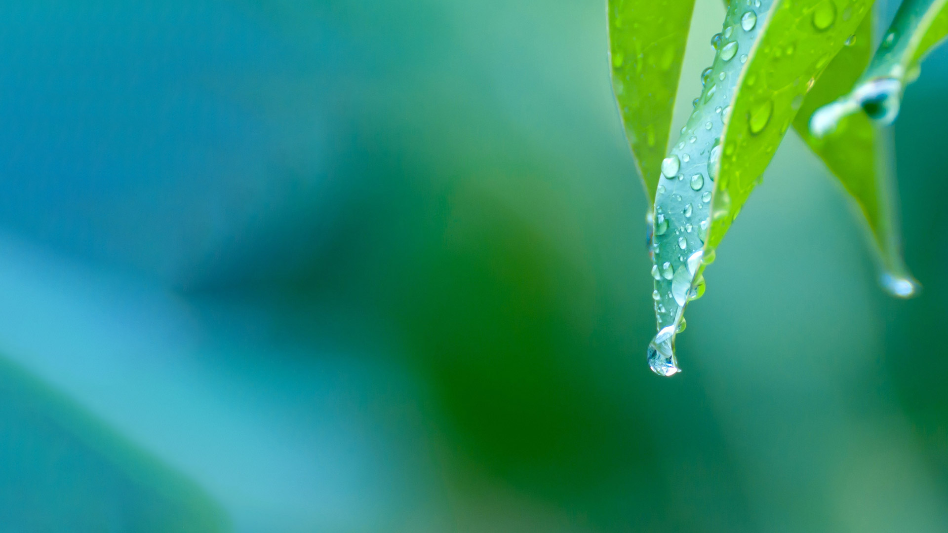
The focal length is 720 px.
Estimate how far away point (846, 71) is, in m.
0.104
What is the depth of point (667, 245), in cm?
8.8
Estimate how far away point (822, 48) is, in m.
0.081
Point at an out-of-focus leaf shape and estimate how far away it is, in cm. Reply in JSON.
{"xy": [860, 158], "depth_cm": 9.3}
